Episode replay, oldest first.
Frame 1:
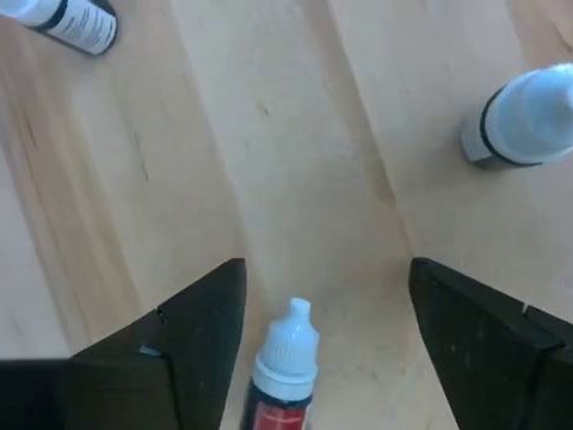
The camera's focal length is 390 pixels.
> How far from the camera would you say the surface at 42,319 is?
0.142 m
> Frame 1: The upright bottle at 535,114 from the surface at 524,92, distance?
0.005 m
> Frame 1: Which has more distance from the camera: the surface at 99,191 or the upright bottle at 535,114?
the surface at 99,191
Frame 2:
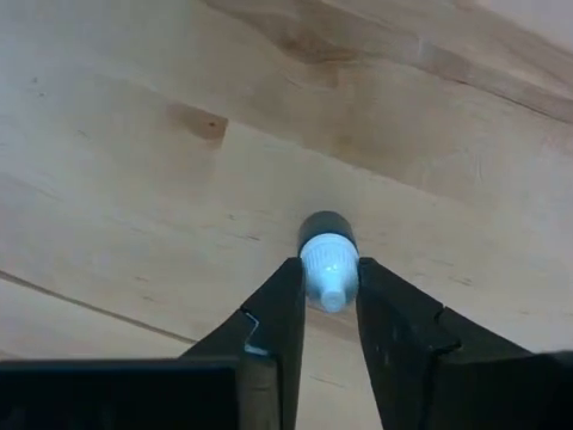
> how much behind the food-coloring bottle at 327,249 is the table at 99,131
0.026 m
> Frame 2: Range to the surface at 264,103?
0.129 m
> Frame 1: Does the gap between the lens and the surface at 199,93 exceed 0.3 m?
nope
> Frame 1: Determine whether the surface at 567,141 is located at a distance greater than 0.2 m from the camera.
nope
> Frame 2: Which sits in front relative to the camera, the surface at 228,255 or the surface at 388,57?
the surface at 388,57
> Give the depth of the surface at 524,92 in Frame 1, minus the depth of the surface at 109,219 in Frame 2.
-0.071 m
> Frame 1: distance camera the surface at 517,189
0.104 m
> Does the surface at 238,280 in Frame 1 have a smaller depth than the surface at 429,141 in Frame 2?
yep
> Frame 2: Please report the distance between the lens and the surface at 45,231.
0.147 m
